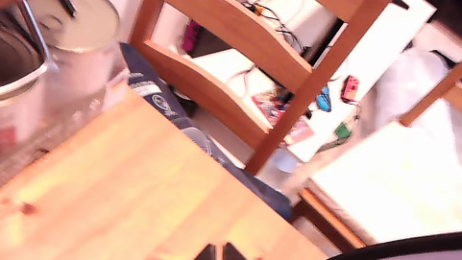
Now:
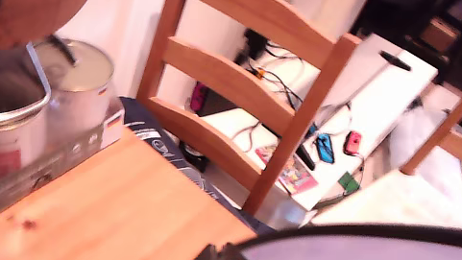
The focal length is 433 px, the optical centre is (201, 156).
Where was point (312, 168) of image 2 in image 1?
[309, 117]
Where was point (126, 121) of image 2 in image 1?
hidden
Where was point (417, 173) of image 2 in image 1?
[414, 124]
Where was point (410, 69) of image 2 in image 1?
[408, 8]
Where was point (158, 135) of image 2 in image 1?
[157, 90]
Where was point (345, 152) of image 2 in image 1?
[342, 99]
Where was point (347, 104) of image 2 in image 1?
hidden
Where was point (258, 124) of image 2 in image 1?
[254, 68]
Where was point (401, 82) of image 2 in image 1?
[399, 22]
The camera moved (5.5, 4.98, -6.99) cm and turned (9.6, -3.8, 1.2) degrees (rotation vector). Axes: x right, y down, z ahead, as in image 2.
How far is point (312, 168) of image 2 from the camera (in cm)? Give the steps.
Match in image 1: (309, 117)
Lens distortion: small
With the camera's turn undone = (309, 117) rotated by (-9.6, 3.8, -1.2) degrees = (340, 187)
Disparity in x = 340 - 312 = 28 px
Pixels from centre = 340 - 201 = 139 px
Depth = (focal length · move right - pixels from centre · move ahead) / disparity = (433 · 5.5 - 139 · (-6.99)) / 28 = (2381.5 - (-971.61)) / 28 = 3353.11 / 28 = 119.8 cm
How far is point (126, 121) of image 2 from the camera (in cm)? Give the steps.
Match in image 1: hidden, so can't triangulate
Depth ≈ 76.9 cm
